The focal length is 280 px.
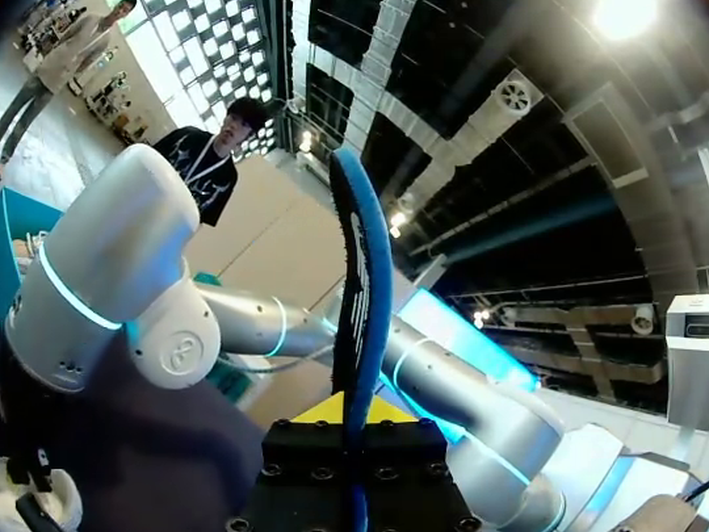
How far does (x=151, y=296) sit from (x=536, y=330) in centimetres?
816.7

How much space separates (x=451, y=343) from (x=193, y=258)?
212.1 centimetres

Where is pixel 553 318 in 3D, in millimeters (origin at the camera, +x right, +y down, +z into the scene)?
(4948, 1212, 5530)

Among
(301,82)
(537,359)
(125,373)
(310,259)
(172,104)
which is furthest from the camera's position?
(537,359)

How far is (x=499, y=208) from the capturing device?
506.3 cm

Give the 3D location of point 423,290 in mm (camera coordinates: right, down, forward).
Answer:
(450, 160, 1772)

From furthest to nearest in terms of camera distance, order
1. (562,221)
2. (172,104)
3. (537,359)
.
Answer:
(537,359), (172,104), (562,221)

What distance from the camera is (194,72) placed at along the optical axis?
476.8cm

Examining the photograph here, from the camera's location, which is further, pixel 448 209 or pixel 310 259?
pixel 448 209

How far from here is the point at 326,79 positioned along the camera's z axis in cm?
564.8

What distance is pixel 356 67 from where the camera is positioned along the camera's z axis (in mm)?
4765

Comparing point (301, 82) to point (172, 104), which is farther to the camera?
point (301, 82)

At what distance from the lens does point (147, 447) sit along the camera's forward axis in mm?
342

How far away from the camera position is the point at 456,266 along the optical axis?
7.052 meters

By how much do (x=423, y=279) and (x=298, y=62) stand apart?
6.580 metres

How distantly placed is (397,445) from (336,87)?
7.118 metres

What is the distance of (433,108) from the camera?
450.2cm

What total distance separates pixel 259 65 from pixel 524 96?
6.560m

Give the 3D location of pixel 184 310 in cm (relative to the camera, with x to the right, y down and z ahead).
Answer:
(-13.5, 3.3, 18.8)

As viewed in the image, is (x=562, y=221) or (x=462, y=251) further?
(x=462, y=251)

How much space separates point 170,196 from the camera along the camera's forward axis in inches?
5.98

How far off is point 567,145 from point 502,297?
4.490 metres

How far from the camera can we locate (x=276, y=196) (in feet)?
7.623
